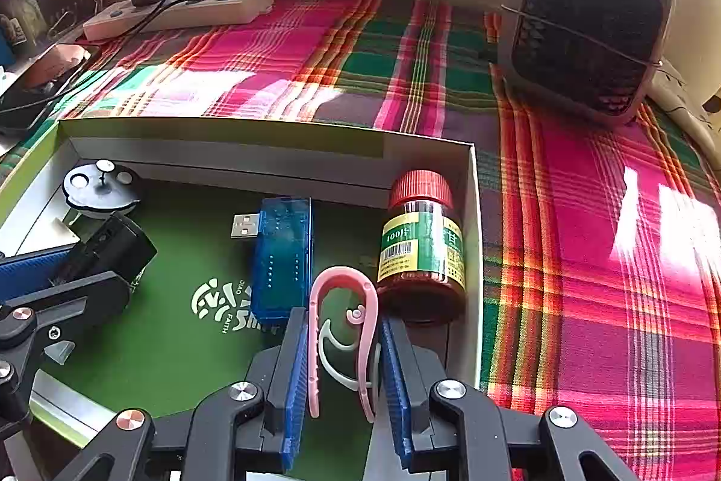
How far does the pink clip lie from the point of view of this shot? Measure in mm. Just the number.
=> 125
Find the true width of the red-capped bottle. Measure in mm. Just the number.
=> 29
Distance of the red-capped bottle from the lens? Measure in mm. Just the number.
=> 123
